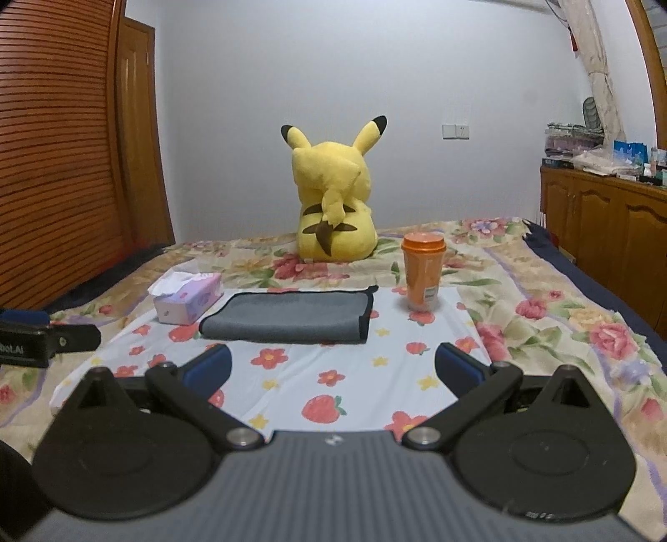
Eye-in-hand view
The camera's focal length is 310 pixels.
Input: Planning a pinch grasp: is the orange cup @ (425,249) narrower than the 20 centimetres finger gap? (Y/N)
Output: Y
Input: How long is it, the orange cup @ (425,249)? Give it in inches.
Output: That's around 5.7 inches.
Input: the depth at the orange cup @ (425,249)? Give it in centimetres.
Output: 51.5 centimetres from the camera.
